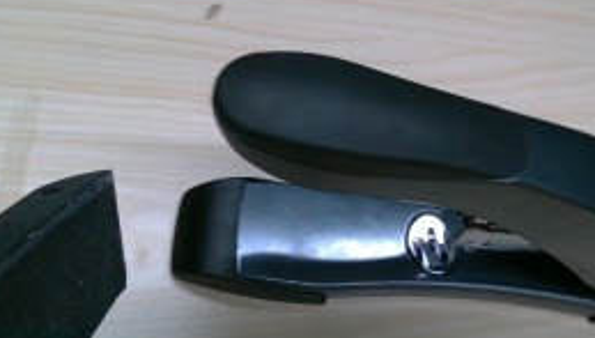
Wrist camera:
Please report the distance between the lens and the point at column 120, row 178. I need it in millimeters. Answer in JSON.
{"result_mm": 215}

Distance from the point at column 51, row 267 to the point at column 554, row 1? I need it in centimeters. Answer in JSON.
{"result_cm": 37.3}

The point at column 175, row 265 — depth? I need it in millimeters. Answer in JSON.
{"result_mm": 197}

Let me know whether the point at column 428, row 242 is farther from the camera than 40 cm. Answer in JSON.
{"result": false}

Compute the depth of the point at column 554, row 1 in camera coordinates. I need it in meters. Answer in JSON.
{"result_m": 0.345}

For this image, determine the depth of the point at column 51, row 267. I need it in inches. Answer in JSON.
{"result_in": 2.9}

